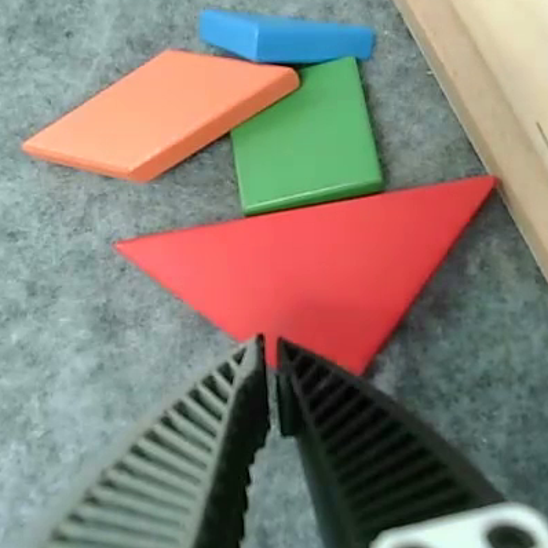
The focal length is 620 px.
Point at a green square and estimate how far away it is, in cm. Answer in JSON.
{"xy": [304, 152], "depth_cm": 16.0}
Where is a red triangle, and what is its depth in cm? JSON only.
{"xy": [327, 276], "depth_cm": 15.0}
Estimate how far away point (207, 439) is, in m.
0.098
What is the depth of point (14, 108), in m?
0.179
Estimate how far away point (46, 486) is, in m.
0.153
